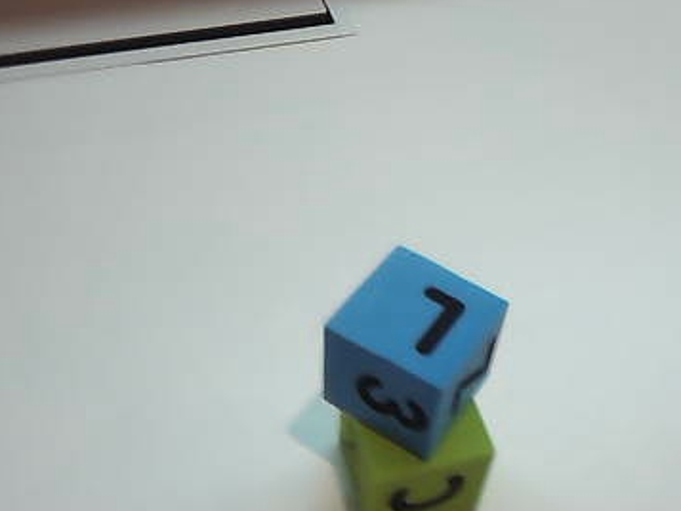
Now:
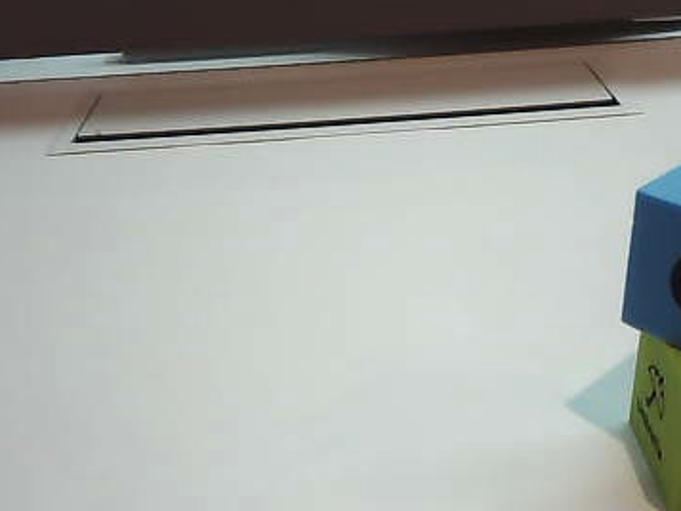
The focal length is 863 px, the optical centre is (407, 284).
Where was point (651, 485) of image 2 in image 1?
[352, 504]
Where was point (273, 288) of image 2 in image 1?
out of view
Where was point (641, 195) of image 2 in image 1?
[331, 328]
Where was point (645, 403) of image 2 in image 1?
[347, 444]
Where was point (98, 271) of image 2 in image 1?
out of view
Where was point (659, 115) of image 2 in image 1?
[371, 35]
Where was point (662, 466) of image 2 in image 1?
[361, 500]
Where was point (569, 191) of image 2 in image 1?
[286, 153]
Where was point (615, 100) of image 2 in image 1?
[328, 14]
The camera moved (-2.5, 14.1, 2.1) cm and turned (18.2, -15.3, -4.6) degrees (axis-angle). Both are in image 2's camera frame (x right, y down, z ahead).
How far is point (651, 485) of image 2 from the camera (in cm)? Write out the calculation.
Same point in image 1: (352, 504)
Lens distortion: small
With the camera's turn undone = (352, 504) rotated by (-18.2, 15.3, 4.6) degrees = (563, 846)
Shift in y = 846 - 485 = 361 px
Pixels from centre = 846 - 284 = 562 px
Depth = (focal length · move down - pixels from centre · move ahead) / shift = (863 · 14.1 - 562 · 2.1) / 361 = (12168.3 - 1180.2) / 361 = 10988.1 / 361 = 30.4 cm
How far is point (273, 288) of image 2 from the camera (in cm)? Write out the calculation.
Same point in image 1: out of view, so can't triangulate
Depth by eye ≈ 42.2 cm
